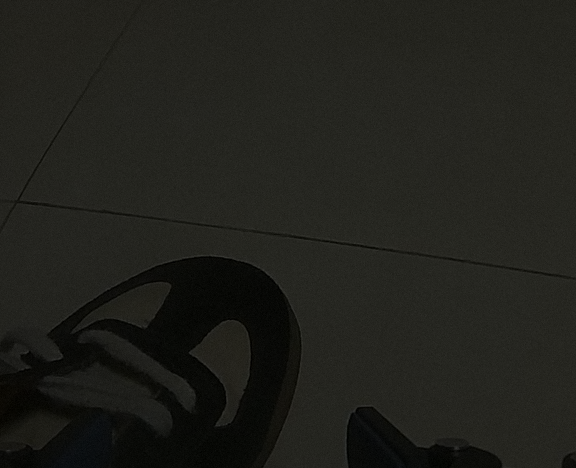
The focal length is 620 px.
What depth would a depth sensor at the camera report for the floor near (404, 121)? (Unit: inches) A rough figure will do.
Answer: 16in
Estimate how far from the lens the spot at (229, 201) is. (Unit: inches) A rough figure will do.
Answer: 13in
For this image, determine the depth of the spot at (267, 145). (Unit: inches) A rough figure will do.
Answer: 15in
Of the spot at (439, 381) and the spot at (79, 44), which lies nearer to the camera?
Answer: the spot at (439, 381)
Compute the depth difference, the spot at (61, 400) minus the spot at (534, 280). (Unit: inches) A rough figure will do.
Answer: -5in
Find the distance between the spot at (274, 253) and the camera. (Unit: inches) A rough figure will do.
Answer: 12in
